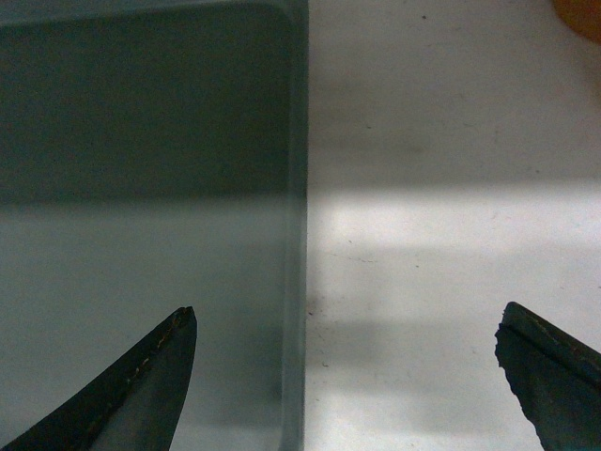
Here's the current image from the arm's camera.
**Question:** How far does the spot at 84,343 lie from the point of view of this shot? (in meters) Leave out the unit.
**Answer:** 0.165

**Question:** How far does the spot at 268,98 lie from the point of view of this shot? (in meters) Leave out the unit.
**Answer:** 0.168

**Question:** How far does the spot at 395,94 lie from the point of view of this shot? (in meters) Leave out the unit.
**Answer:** 0.177

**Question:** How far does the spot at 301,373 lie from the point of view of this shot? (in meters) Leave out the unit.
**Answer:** 0.147

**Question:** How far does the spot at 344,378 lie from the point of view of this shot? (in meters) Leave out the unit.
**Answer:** 0.143

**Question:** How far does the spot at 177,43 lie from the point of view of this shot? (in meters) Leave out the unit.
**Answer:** 0.194

